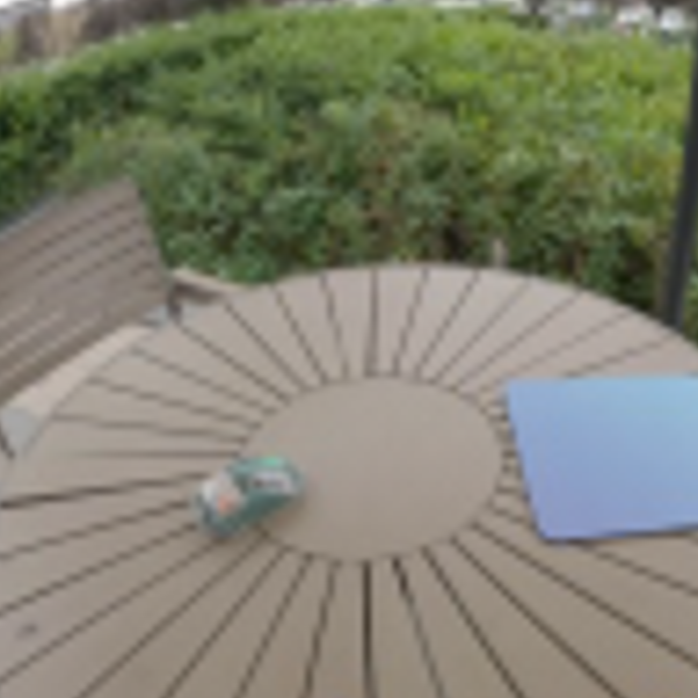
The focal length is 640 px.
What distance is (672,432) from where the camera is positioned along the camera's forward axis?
54.2cm

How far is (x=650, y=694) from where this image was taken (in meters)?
0.334

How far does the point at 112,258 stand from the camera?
1.229 meters

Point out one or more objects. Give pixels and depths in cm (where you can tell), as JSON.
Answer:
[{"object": "mouse", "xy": [250, 498], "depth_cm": 50.9}, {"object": "hedge", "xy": [352, 141]}, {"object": "worktop", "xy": [425, 650], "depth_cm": 39.8}, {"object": "chair", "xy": [32, 294], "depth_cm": 112.2}]

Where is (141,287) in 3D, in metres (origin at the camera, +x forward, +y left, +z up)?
(1.266, 0.432, 0.140)

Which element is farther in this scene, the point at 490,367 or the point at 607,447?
the point at 490,367

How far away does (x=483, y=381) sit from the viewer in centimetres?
65.0

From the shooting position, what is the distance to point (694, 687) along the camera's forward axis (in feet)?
1.083

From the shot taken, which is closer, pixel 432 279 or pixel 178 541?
pixel 178 541

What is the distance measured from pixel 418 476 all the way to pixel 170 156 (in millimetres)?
2332

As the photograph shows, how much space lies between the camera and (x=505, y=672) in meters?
0.371

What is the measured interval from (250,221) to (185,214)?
31.7 cm

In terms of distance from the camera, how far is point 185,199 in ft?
8.394

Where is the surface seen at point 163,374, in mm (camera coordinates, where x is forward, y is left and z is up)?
(737, 222, -22)

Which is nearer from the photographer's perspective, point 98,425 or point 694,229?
point 98,425

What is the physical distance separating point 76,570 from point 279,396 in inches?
10.91

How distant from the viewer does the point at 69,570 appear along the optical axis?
49.2cm

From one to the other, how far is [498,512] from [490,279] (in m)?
0.431
